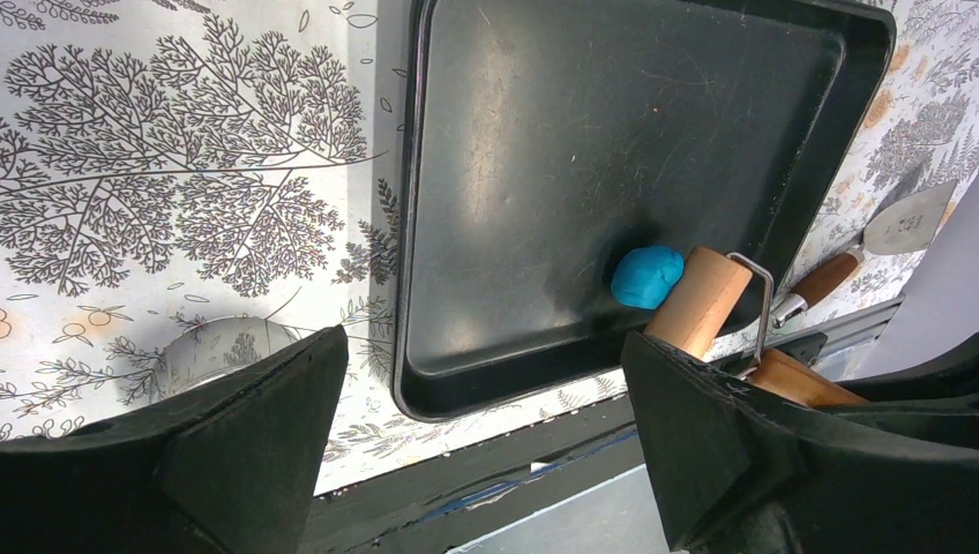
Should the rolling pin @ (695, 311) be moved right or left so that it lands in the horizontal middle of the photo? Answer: Left
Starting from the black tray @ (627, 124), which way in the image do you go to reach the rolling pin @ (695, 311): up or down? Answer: Down
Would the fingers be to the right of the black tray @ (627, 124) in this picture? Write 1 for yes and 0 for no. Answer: 0
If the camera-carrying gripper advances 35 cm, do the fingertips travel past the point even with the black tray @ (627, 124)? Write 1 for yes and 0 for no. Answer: 1
